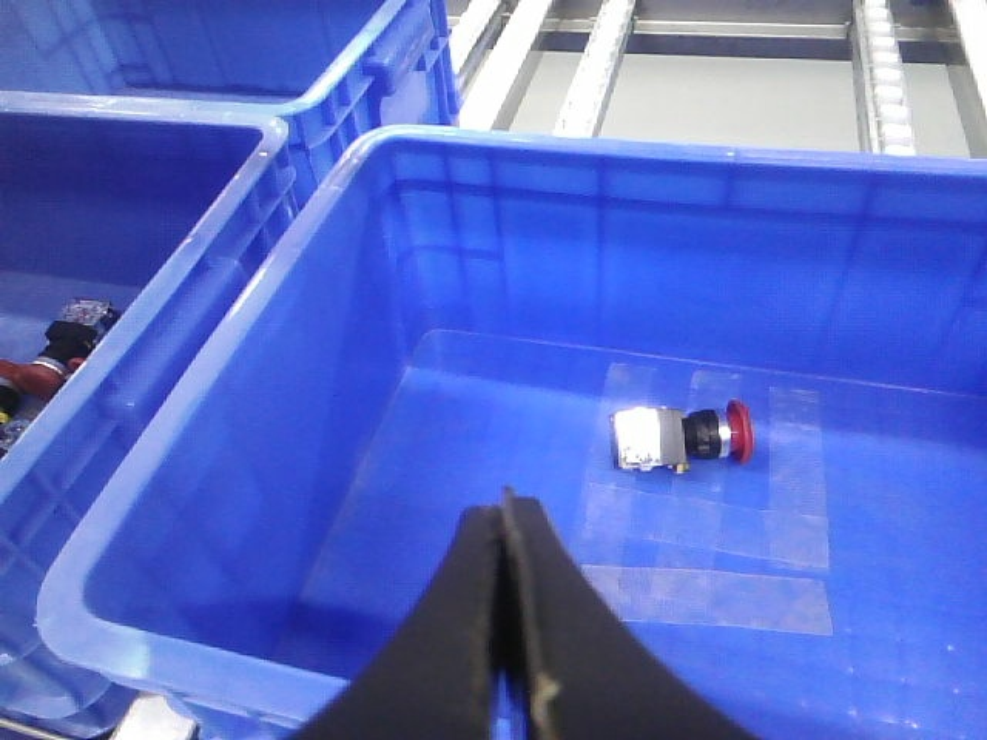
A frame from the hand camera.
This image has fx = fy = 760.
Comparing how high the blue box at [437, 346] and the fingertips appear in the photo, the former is higher.
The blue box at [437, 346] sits 431 millimeters from the gripper's fingertips.
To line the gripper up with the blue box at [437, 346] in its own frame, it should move 43 millimeters to the left and 116 millimeters down.
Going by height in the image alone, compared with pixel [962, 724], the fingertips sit higher.
